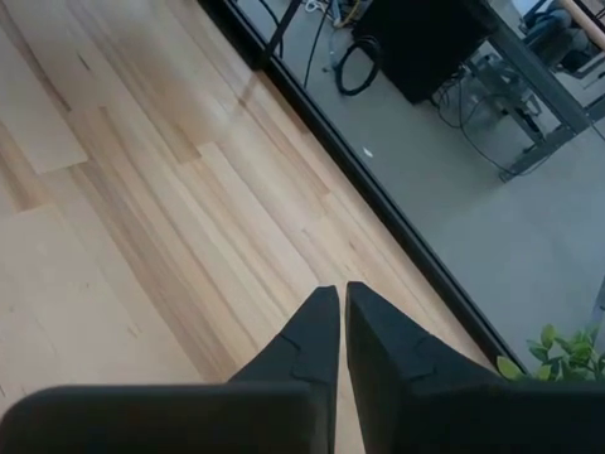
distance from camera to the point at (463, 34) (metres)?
2.14

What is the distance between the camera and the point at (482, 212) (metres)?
2.26

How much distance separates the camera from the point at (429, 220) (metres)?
1.99

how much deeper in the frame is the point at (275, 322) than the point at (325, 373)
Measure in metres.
0.30

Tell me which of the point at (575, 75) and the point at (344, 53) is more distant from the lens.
point at (575, 75)

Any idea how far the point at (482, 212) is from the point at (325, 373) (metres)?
2.42

